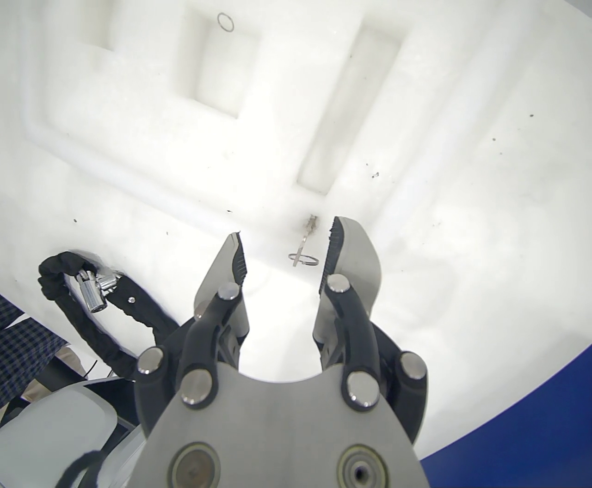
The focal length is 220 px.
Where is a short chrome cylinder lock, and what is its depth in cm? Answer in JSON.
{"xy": [93, 287], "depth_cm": 24.6}
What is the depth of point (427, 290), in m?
0.183
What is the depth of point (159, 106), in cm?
14.1
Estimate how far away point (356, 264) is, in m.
0.094
